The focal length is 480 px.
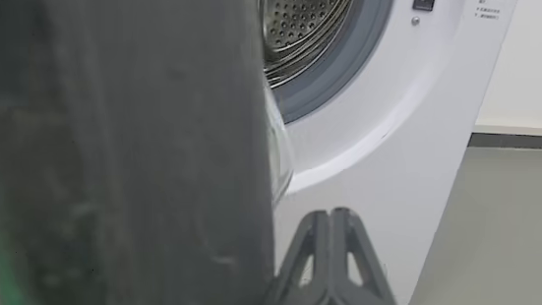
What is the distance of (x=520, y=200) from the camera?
103.9cm

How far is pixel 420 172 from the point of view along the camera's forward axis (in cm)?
57.9

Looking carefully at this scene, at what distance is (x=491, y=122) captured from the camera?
123.5 centimetres

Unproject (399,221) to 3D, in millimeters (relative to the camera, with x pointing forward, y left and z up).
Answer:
(618, -170, -92)

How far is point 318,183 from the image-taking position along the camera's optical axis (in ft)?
1.871

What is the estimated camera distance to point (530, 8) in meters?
1.091

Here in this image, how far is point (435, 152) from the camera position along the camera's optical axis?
564 mm

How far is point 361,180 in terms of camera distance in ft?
1.892

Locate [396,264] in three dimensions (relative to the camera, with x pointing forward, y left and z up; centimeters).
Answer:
(66.1, -17.8, -15.9)

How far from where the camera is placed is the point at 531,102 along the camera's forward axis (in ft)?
4.017

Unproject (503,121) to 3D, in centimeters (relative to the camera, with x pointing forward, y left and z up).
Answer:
(124.2, -62.4, 8.6)

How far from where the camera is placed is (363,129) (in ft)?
1.832

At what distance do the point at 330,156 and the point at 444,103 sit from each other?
0.145m
